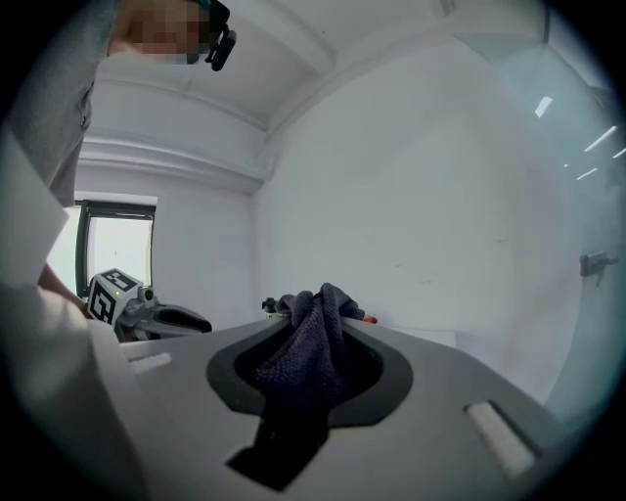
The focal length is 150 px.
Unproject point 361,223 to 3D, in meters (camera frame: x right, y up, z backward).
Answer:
(0.273, 0.134, -0.810)

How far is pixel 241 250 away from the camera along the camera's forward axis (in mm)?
1647

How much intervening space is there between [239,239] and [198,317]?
5.297ft

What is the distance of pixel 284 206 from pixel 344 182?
632 mm

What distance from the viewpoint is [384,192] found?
71.4cm

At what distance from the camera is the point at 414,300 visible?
0.605 metres

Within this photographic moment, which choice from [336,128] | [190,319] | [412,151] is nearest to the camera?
[190,319]

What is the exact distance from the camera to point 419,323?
1.890ft

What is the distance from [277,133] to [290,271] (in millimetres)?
1662

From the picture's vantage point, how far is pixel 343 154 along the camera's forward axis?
0.890m

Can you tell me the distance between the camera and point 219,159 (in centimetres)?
118.3

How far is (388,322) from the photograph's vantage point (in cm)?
68.1

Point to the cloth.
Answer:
(310, 353)

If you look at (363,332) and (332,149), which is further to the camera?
(332,149)

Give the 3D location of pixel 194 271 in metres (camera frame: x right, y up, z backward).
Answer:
(-1.195, -0.244, -1.244)

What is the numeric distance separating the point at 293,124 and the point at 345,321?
1831mm

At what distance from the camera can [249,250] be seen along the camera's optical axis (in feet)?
5.667

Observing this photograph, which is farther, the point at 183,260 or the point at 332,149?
the point at 183,260
